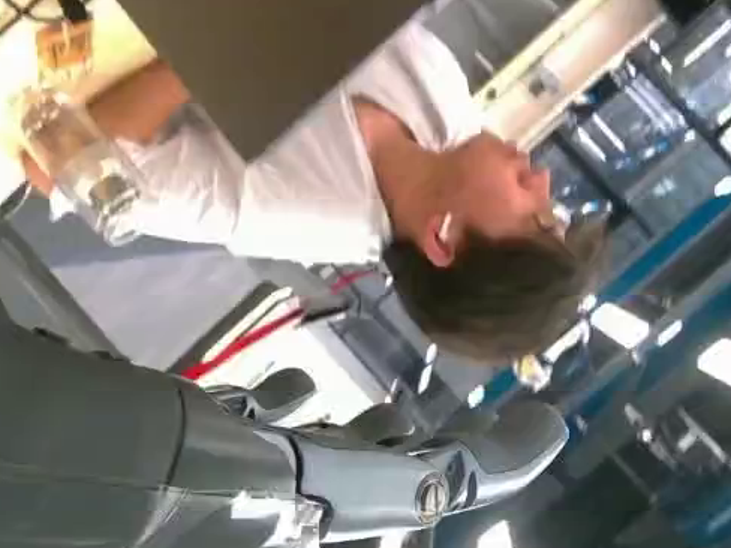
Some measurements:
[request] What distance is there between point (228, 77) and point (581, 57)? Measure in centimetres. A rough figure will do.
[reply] 280 cm
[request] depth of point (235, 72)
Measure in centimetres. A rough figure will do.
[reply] 36 cm
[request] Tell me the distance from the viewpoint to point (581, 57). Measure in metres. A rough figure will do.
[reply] 2.81 m
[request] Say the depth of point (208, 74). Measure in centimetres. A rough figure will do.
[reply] 37 cm
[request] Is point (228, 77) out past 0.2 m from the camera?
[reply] Yep
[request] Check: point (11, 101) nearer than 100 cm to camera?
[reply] Yep
